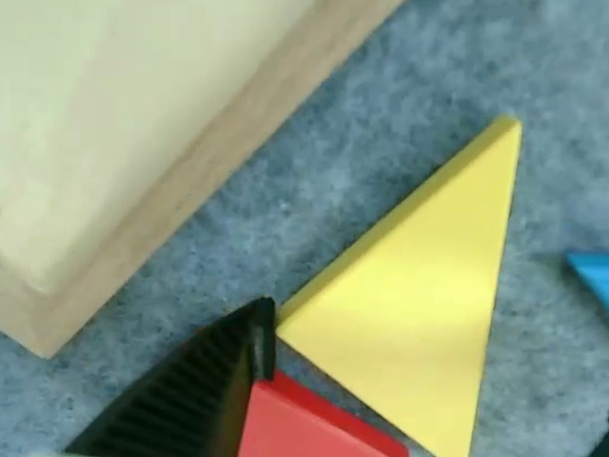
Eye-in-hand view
Compared to the yellow triangle near (417,308), how much farther from the lens is the red triangle near (306,436), in meters?
0.021 meters

which one is more distant the point at (126,358) or the point at (386,230)
the point at (126,358)

quick check: the point at (597,159) or the point at (475,429) closer to cam?
the point at (597,159)

I want to know how far the point at (481,254) is from the camera. I need it in meters.
0.104 meters

